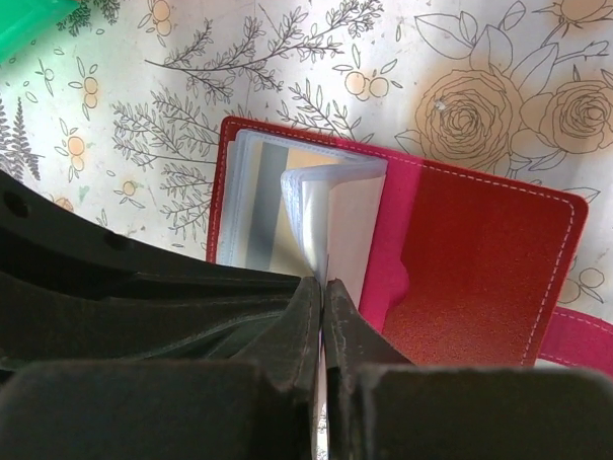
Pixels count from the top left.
### How far does the camera sit from the spot at pixel <148, 74>?
about 0.23 metres

### Does the spot at pixel <2, 353> sit beyond the 0.05 metres mark from the camera? Answer yes or no.
yes

### Of the spot at pixel <51, 288> and the spot at pixel <291, 238>, which is a longer way from the camera?
the spot at pixel <291, 238>

### Depth estimate for the spot at pixel <471, 229>, please.
about 0.16 metres

### Distance of the spot at pixel <337, 286> from the lens?
about 0.13 metres

### camera to the spot at pixel <581, 9> distance pls
about 0.15 metres

### The spot at pixel <148, 74> from the spot at pixel <291, 238>, distance?
about 0.11 metres

